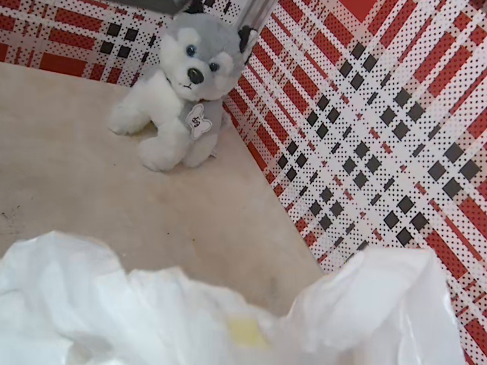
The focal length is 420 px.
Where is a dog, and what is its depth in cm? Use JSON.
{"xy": [179, 91], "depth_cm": 56.9}
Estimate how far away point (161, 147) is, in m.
0.618
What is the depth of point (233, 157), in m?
0.790
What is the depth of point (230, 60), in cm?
57.1
